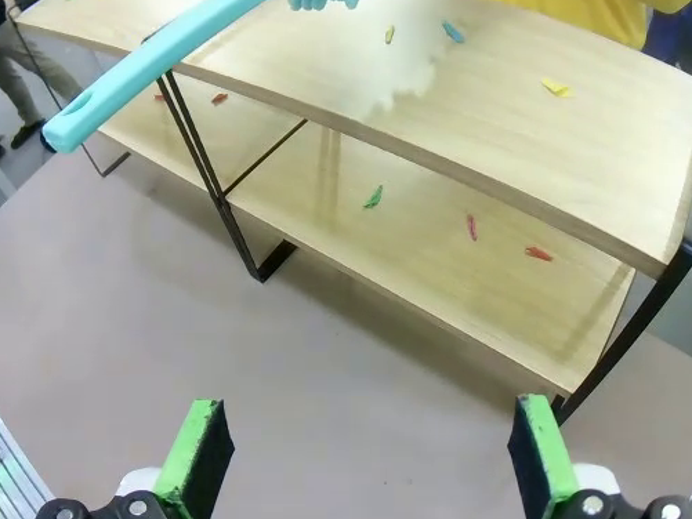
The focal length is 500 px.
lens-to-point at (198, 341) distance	23.9 inches.
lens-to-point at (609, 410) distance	19.3 inches.
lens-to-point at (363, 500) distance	18.7 inches.
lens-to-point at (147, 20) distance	16.8 inches.
